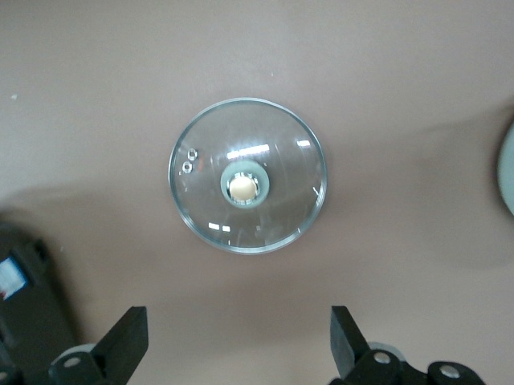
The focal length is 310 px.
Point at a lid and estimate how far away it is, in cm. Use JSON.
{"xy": [249, 168], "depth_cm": 43.7}
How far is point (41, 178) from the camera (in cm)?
48.8
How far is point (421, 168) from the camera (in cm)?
46.7
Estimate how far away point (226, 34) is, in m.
0.43
